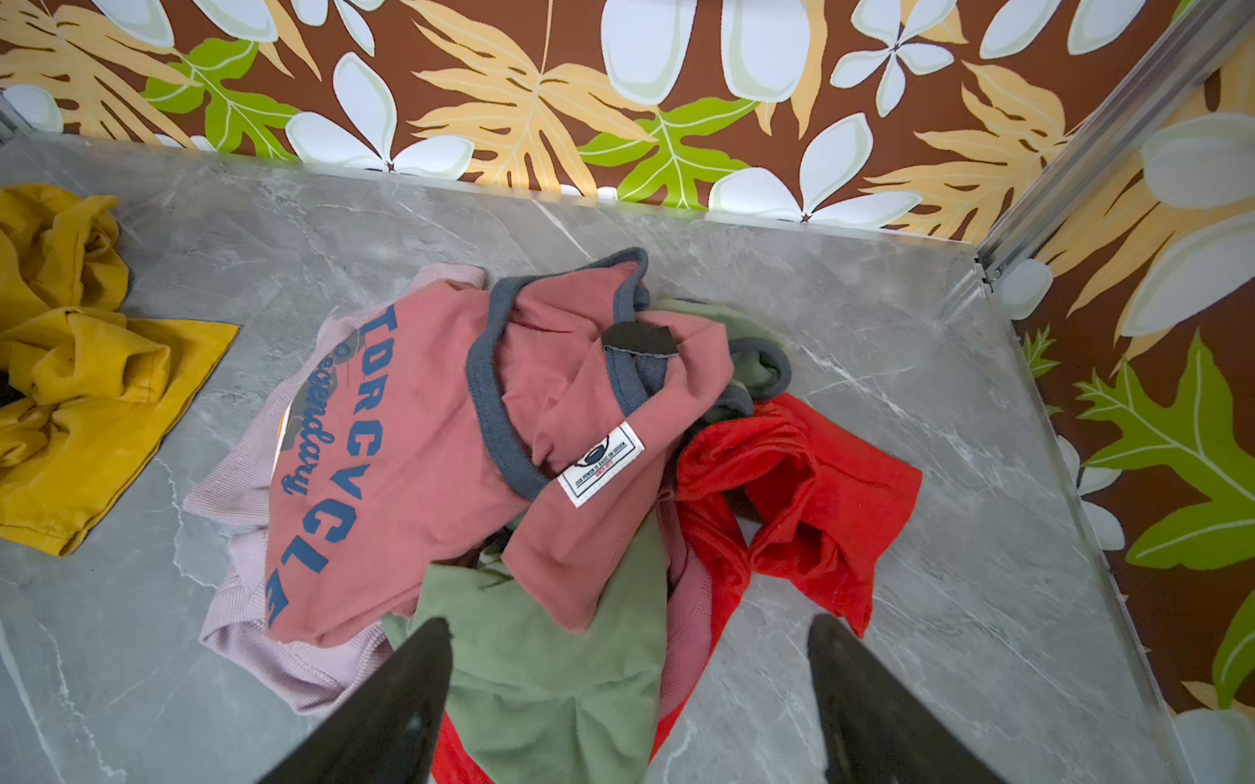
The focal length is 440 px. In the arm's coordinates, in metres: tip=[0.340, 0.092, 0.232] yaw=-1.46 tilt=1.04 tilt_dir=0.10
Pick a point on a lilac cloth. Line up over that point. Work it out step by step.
Lilac cloth: pixel (311, 676)
Where the gripper would land: (614, 670)
Gap right in the image: about -0.183 m
Gap up in the image: about -0.001 m
Image right, in the arm's axes = (cos(yaw), sin(yaw)) = (cos(-1.46), sin(-1.46)) = (0.111, -0.994)
Image up, in the arm's axes = (-sin(yaw), cos(yaw)) = (0.994, 0.111)
Move = gap right * image right + gap up * image up = -0.183 * (0.111, -0.994) + (-0.001) * (0.994, 0.111) = (-0.021, 0.182) m
Target = tip + move = (0.340, 0.092) + (-0.021, 0.182) = (0.319, 0.274) m
Length of the move = sqrt((-0.021)^2 + 0.182^2) = 0.183 m
Already lined up (within 0.02 m)? 0.183 >= 0.02, so no
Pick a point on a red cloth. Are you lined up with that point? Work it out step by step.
Red cloth: pixel (786, 442)
Where the gripper would land: (614, 670)
Gap right in the image: about 0.086 m
Gap up in the image: about 0.092 m
Image right, in the arm's axes = (cos(yaw), sin(yaw)) = (cos(-1.46), sin(-1.46)) = (0.111, -0.994)
Image up, in the arm's axes = (-sin(yaw), cos(yaw)) = (0.994, 0.111)
Move = gap right * image right + gap up * image up = 0.086 * (0.111, -0.994) + 0.092 * (0.994, 0.111) = (0.101, -0.075) m
Target = tip + move = (0.340, 0.092) + (0.101, -0.075) = (0.441, 0.017) m
Length of the move = sqrt(0.101^2 + (-0.075)^2) = 0.126 m
Lined up (within 0.02 m)? 0.126 >= 0.02, so no
